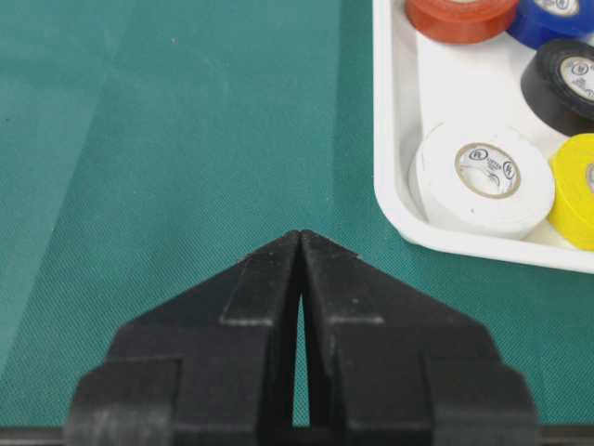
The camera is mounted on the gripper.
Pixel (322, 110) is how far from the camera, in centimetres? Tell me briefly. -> Along the camera's viewing axis, pixel (322, 110) is 34.5 centimetres out.
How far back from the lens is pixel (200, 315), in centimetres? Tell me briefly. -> Looking through the camera, pixel (200, 315) is about 8.9 centimetres away.
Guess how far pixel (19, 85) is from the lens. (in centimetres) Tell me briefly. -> Seen from the camera, pixel (19, 85) lies at a depth of 32.6 centimetres.
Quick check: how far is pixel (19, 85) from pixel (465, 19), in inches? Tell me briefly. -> In the real scene, pixel (19, 85) and pixel (465, 19) are separated by 10.5 inches, point to point.
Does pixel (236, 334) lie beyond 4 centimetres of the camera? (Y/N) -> Y.
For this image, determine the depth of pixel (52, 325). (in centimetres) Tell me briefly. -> The range from the camera to pixel (52, 325) is 26.0 centimetres.
